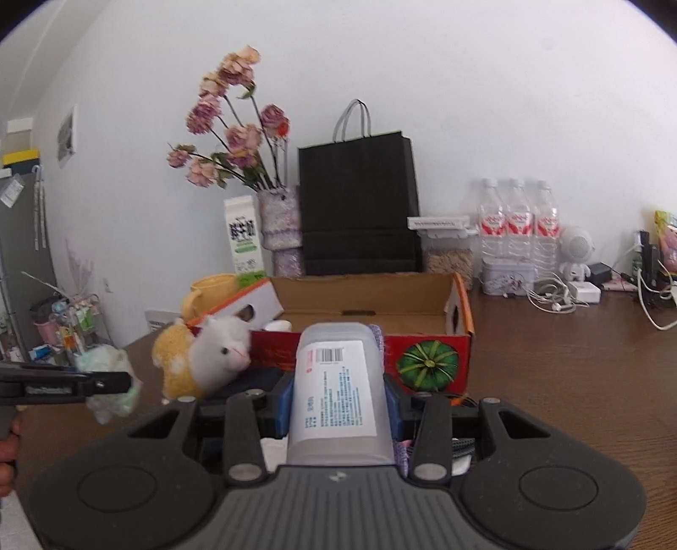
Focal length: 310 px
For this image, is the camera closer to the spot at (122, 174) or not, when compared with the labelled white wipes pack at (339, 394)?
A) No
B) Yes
A) No
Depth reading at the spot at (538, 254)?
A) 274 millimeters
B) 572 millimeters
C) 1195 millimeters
B) 572 millimeters
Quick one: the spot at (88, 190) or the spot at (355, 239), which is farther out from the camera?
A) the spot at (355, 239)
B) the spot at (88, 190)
B) the spot at (88, 190)
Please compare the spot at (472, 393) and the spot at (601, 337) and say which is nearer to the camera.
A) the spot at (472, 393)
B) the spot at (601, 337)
A) the spot at (472, 393)
